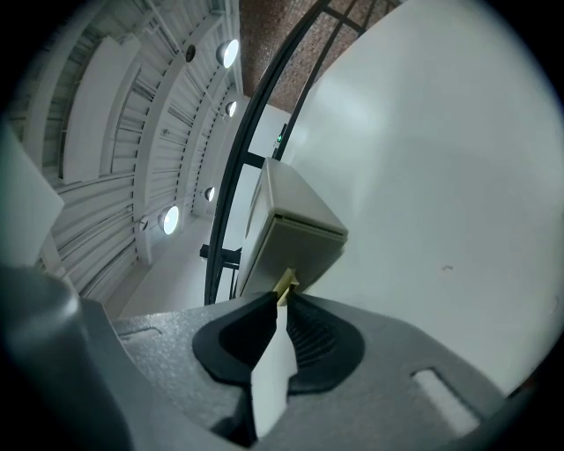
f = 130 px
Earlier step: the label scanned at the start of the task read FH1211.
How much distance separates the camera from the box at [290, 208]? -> approx. 8.1 cm
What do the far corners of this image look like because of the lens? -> Dark and rounded off
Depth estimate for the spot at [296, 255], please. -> approx. 10.7 cm
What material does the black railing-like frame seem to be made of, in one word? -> Metal
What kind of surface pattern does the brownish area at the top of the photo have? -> Speckled
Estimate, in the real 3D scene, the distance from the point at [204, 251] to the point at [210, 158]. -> approx. 378.5 cm
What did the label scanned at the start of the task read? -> The scanned label read FH1211.
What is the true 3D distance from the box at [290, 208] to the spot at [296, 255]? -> approx. 4.5 cm
